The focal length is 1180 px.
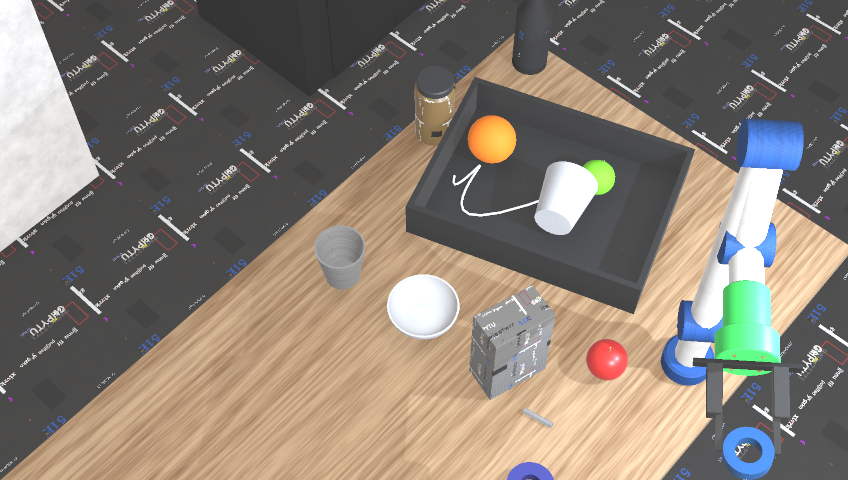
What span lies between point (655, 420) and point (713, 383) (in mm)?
365

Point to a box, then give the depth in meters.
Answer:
[511,341], 1.688 meters

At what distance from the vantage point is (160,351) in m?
1.87

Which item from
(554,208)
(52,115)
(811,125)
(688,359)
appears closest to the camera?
(688,359)

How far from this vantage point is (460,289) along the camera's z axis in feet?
6.33

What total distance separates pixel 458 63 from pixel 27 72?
121.3 centimetres

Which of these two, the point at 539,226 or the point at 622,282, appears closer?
the point at 622,282

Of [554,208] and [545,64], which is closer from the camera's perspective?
[554,208]

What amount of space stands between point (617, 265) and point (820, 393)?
1131 mm

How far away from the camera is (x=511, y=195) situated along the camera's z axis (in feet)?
6.64

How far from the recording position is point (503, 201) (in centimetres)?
201.8

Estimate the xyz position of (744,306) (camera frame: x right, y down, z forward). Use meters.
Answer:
(0.400, 0.083, 1.479)

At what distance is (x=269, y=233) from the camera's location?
3.08 m

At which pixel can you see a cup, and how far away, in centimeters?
(564, 197), 192.3 centimeters

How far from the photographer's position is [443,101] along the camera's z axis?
1981 mm

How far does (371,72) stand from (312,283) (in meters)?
1.54

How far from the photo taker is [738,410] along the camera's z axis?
9.209 ft

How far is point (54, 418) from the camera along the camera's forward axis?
2792 mm

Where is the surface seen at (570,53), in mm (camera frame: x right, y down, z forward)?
(422, -537, 3411)
